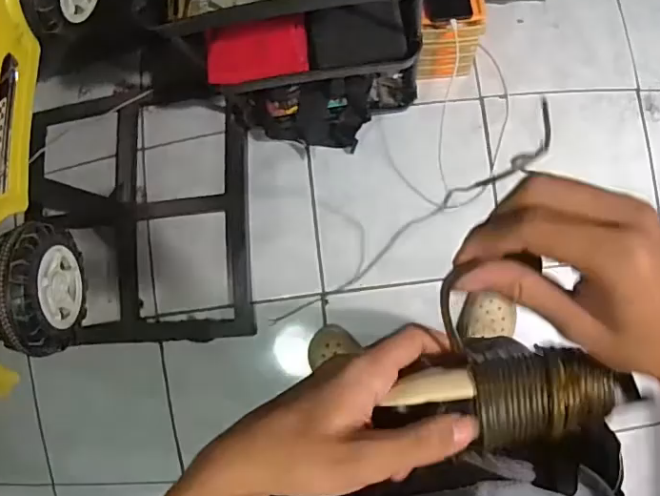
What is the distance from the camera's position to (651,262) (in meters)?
0.204

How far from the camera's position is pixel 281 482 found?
25.4cm

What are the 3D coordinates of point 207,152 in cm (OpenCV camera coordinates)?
(-28.5, -22.4, 133.0)

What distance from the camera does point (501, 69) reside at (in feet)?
4.135

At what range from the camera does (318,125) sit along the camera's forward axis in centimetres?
121.4

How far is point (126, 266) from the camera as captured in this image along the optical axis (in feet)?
4.393

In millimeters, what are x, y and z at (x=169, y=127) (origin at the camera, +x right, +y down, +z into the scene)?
(-389, -293, 1356)

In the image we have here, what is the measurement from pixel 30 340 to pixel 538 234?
575mm

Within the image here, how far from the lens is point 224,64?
93.7cm

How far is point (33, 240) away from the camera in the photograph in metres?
0.605

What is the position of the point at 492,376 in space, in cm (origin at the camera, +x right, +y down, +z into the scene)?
(7.9, 6.2, 27.1)

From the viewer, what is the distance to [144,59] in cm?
139.2

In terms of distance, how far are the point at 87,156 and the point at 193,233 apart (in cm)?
36.4

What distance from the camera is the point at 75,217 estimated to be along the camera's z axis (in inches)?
54.16
